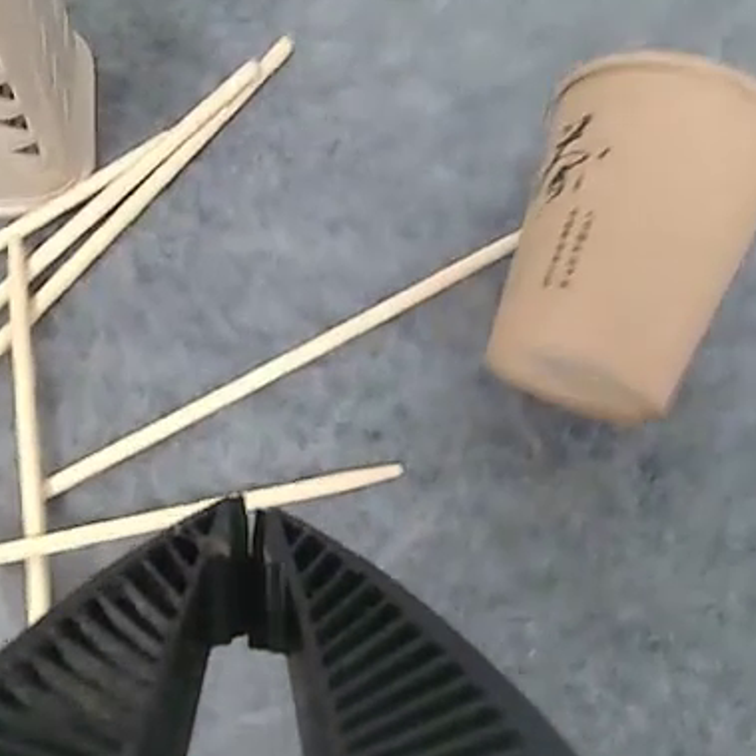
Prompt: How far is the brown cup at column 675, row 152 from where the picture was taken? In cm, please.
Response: Approximately 24.8 cm

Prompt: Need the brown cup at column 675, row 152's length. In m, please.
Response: Approximately 0.105 m

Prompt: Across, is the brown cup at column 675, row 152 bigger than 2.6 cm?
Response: Yes

